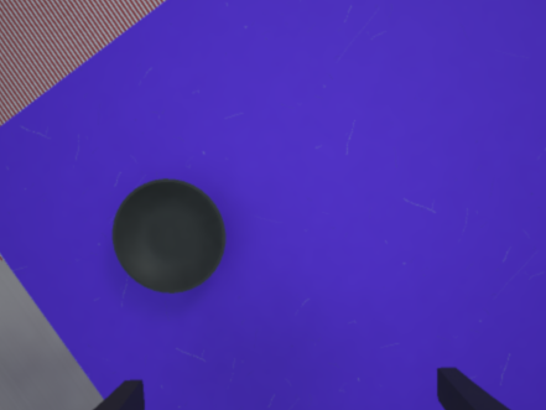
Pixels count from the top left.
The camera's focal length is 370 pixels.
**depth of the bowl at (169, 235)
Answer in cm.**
About 36.3 centimeters from the camera.

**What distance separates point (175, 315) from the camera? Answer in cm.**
I'd say 37.2 centimeters.

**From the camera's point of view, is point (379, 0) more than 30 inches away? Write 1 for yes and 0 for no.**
0

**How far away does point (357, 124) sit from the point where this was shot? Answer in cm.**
It's 34.8 centimeters away.

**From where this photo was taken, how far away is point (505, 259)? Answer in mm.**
Estimated at 347 millimeters.

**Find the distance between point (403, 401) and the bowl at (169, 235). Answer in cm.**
Estimated: 28.3 centimeters.

